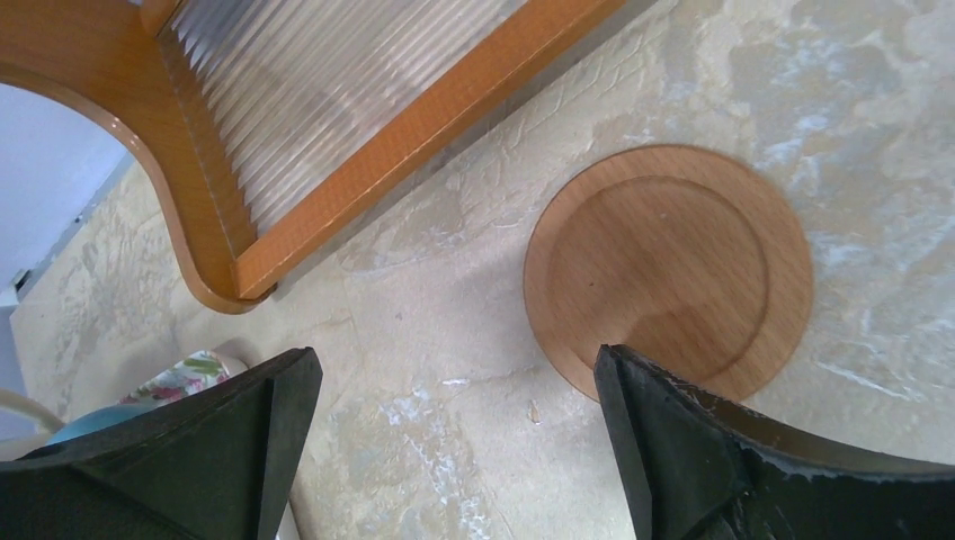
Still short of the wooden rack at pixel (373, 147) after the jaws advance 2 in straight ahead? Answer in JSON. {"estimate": true}
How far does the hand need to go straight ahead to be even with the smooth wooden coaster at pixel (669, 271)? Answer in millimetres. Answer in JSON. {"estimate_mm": 24}
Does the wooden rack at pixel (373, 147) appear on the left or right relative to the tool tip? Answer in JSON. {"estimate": "left"}
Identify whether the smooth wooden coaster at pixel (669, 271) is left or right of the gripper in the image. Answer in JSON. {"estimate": "right"}
